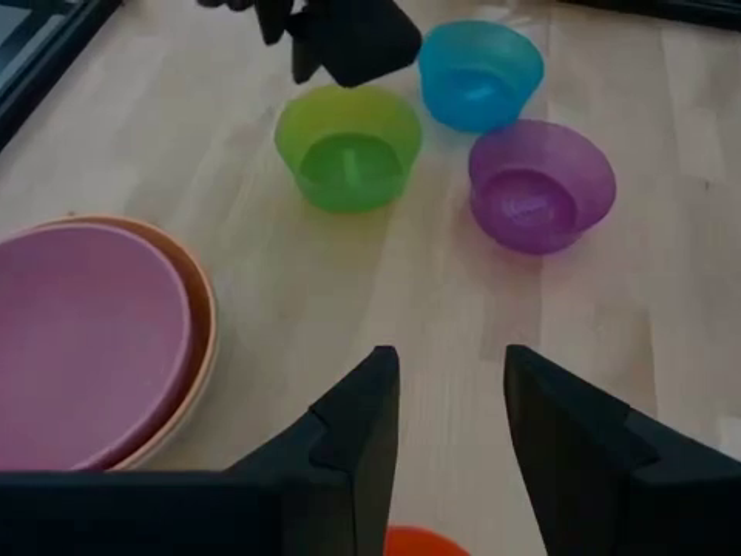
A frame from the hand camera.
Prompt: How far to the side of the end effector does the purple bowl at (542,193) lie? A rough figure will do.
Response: 11 cm right.

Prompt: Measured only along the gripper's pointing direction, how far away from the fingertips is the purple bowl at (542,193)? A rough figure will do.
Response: 35 cm.

